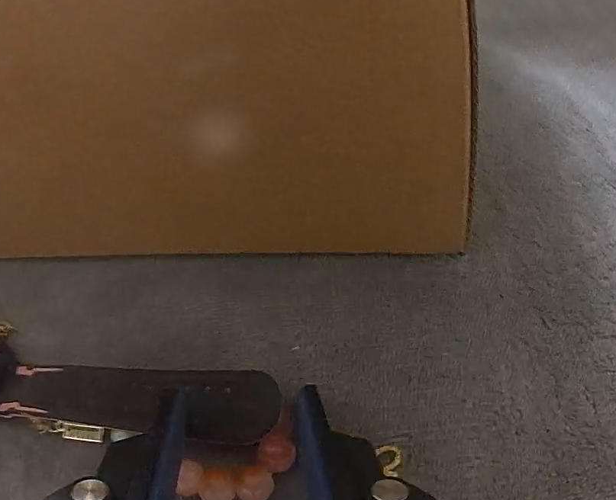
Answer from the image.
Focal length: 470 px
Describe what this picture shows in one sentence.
A gripper with two dark jaws is over a dark strap-like item and some pinkish-orange beads on a grey fuzzy surface, with a brown cardboard box beyond them.
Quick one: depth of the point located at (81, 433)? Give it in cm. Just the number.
12
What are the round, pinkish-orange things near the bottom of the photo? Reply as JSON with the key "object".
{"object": "beads"}
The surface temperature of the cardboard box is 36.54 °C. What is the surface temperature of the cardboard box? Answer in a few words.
36.54 °C
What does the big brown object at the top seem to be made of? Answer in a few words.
Cardboard
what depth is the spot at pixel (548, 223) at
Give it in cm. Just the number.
14
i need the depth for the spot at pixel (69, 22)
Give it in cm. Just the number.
10
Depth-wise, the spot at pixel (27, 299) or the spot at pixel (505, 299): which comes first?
spot at pixel (505, 299)
